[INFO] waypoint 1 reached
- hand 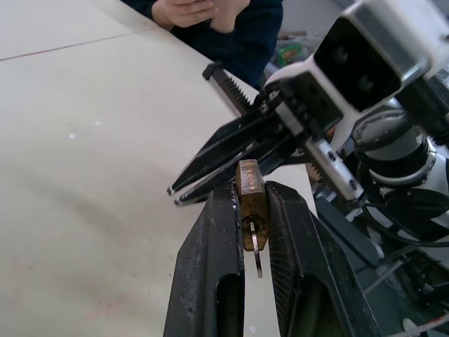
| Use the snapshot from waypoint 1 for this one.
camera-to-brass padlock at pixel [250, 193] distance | 0.091 m |
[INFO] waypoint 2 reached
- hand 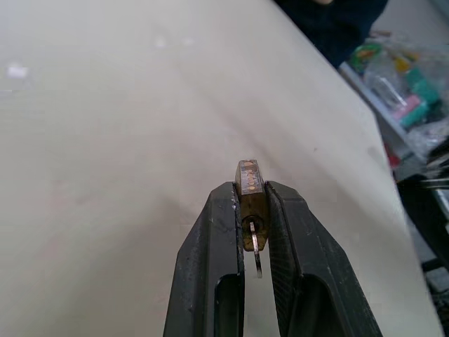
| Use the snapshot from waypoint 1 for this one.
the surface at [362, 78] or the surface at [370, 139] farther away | the surface at [370, 139] |
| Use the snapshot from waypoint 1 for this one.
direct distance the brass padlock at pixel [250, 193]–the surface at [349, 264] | 0.038 m |
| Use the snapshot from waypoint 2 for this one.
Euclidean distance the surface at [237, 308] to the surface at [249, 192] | 0.039 m |
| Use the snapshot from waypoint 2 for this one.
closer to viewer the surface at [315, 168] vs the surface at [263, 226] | the surface at [263, 226] |
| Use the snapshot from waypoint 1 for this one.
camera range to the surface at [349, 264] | 0.062 m |
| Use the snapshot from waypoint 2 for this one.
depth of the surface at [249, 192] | 0.093 m |
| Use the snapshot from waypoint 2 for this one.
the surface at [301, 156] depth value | 0.214 m |
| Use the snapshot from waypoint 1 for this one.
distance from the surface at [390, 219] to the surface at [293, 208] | 0.299 m |
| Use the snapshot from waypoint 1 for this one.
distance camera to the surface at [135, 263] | 0.172 m |
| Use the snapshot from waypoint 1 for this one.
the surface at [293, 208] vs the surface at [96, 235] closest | the surface at [293, 208] |
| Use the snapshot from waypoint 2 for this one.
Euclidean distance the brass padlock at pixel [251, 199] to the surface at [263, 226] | 0.011 m |
